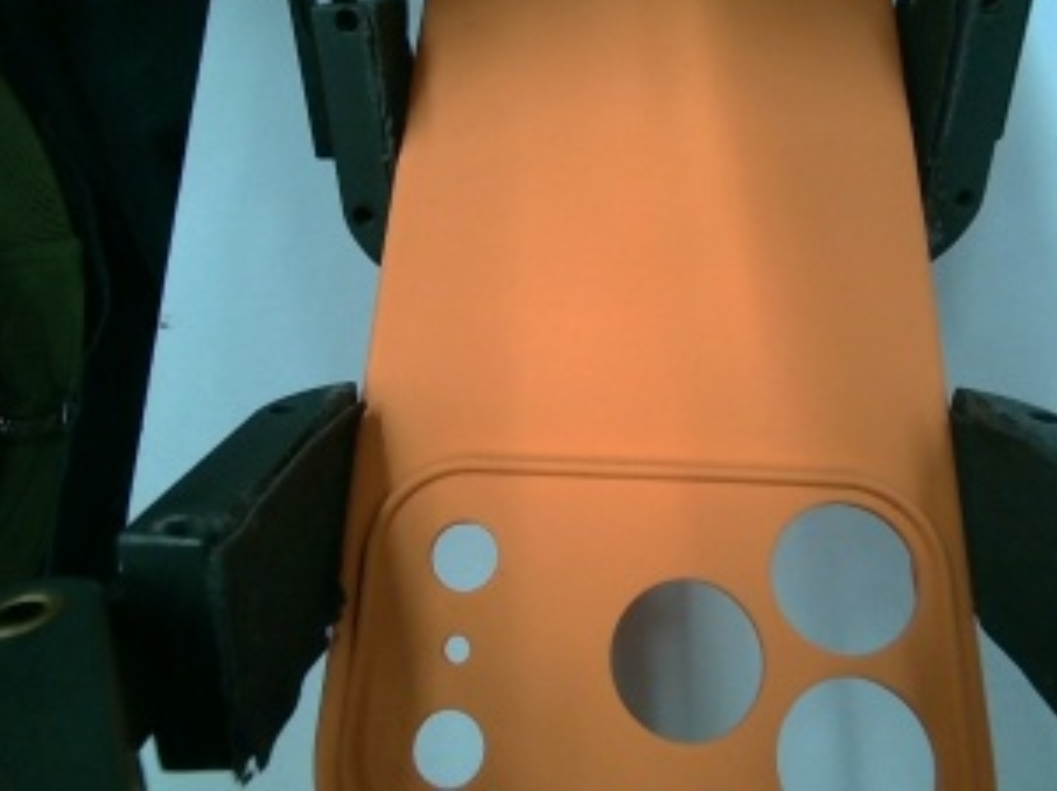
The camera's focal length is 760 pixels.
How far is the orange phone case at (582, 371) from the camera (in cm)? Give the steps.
Real size ≈ 6.5 cm
Edge pixels: (369, 371), (939, 371)
Apparent size = 939 − 369 = 570 px
Depth = focal length × real size / apparent size = 760 × 6.5 / 570 = 8.7 cm
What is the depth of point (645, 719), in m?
0.15
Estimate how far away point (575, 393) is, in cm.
8.5
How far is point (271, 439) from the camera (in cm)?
7.4
